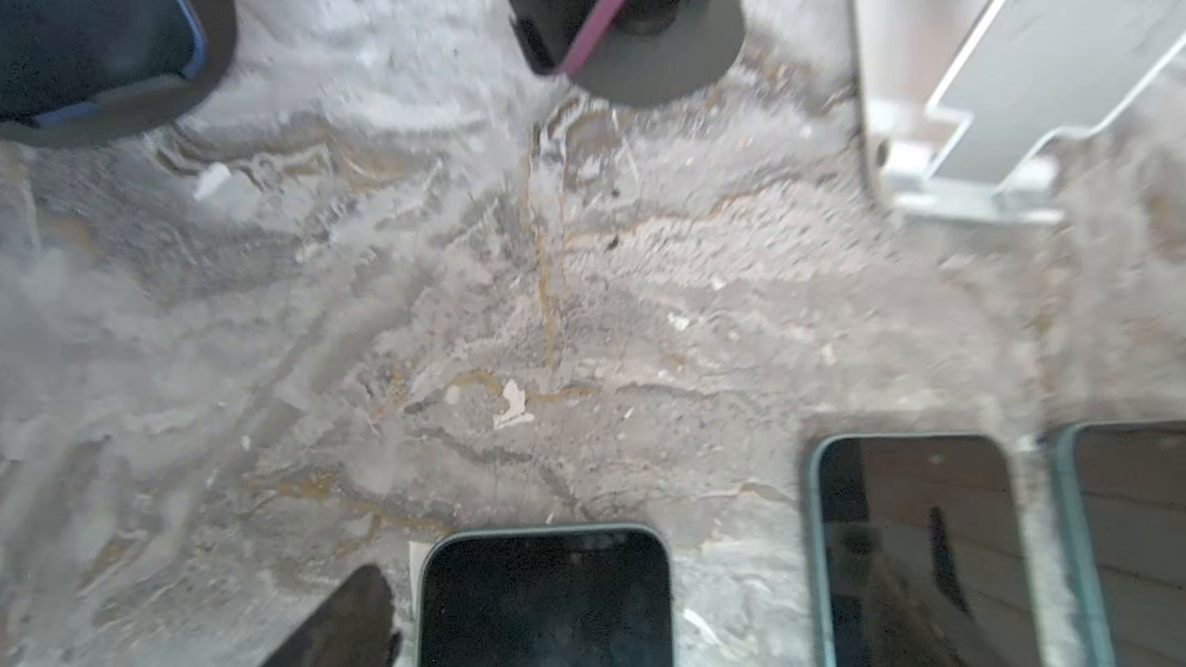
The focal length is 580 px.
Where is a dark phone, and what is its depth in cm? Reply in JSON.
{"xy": [545, 652], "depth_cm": 16.1}
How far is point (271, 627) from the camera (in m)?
0.160
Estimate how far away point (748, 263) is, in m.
0.209
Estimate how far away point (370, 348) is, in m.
0.182
